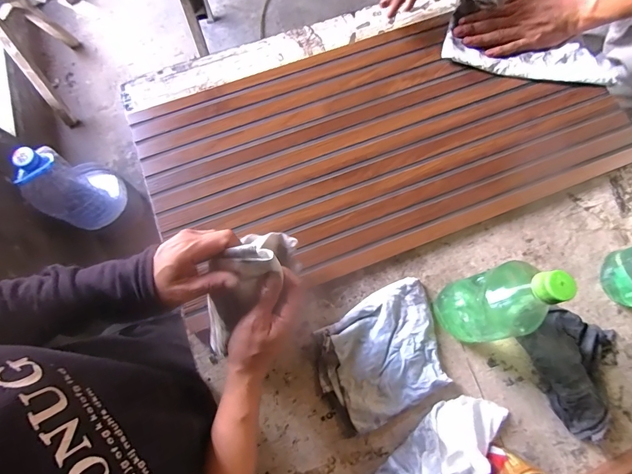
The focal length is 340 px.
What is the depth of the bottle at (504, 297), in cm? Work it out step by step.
Edges: (440, 327), (573, 277)
True size: about 16.6 cm
Size in pixels = sqrt((573 - 440)^2 + (327 - 277)^2) = 142 px
Depth = focal length * true size / size in pixels = 340 * 16.6 / 142 = 39.7 cm
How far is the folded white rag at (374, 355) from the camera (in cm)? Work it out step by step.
Edges: (322, 393), (435, 324)
True size: about 18.3 cm
Size in pixels = sqrt((435 - 322)^2 + (393 - 324)^2) = 132 px
Depth = focal length * true size / size in pixels = 340 * 18.3 / 132 = 47.1 cm
